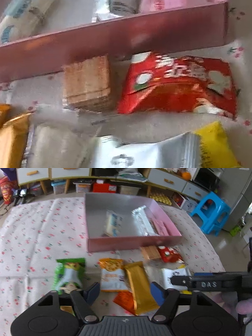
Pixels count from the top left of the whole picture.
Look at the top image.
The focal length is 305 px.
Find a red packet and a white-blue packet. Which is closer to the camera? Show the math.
Red packet: at (178, 85), depth ~ 19.0 cm
White-blue packet: at (31, 7), depth ~ 26.5 cm
Compare the depths: 19.0 < 26.5
Closer to the camera: red packet
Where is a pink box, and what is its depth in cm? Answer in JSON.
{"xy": [84, 48], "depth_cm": 22.1}
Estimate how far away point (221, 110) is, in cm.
18.9
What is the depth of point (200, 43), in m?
0.22
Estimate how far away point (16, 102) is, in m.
0.24
